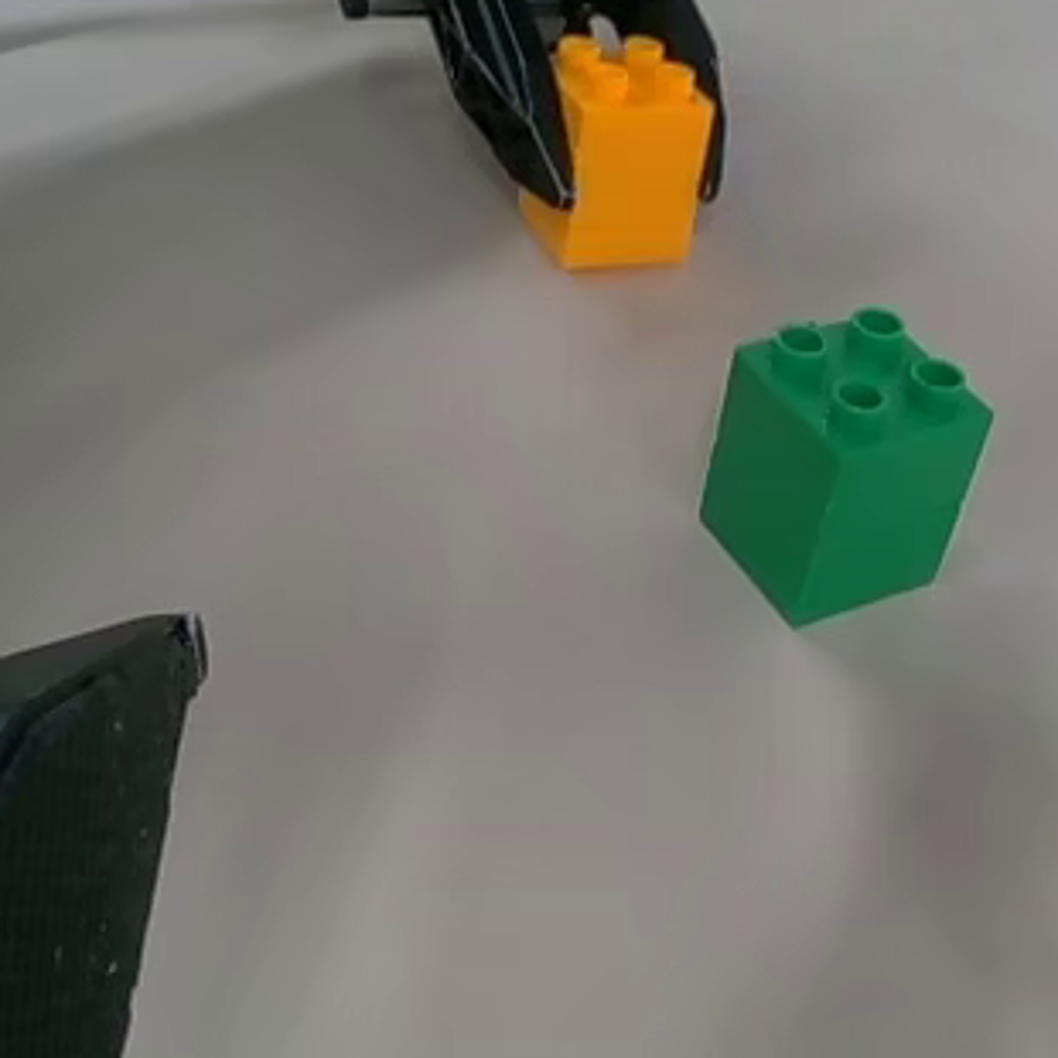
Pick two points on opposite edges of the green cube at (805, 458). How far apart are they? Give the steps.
True size ≈ 4.2 cm
Edges: (718, 439), (965, 495)
Size in the image = √((965 − 718)² + (495 − 439)²) = 253 px
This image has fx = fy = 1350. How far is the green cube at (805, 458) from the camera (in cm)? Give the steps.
Distance from the camera = focal length × true size ÷ size in the image = 1350 × 4.2 ÷ 253 = 22.4 cm
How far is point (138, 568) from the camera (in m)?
0.222
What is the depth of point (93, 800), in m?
0.082
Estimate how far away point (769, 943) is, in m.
0.186
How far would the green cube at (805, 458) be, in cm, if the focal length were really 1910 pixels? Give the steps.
Distance from the camera = focal length × true size ÷ size in the image = 1910 × 4.2 ÷ 253 = 31.7 cm
